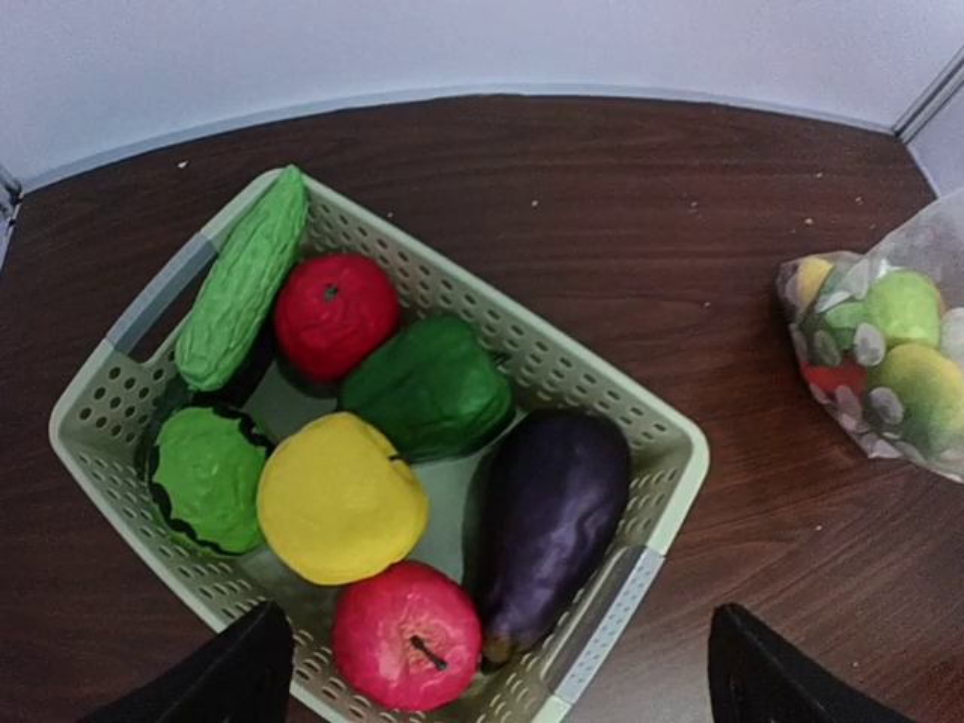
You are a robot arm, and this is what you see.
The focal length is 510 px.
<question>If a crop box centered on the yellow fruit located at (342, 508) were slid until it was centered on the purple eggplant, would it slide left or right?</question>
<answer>Right</answer>
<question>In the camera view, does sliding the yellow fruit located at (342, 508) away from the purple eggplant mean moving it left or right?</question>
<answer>Left</answer>
